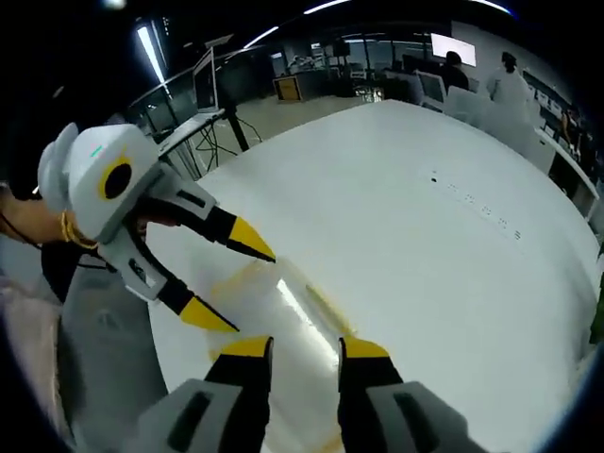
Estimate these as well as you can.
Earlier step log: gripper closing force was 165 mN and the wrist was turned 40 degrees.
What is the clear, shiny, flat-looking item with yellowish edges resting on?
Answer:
It is resting on the big white tabletop.
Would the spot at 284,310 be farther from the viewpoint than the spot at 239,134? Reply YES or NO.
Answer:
NO.
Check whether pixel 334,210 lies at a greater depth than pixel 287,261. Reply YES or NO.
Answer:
YES.
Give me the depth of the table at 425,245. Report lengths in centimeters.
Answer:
24.4
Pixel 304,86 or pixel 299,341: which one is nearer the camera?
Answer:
pixel 299,341
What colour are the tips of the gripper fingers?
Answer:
The tips of the gripper fingers are yellow.
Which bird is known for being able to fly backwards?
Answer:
The hummingbird
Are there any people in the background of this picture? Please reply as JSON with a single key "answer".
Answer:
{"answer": "yes"}
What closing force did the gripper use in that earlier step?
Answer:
The gripper used a closing force of 165 mN.
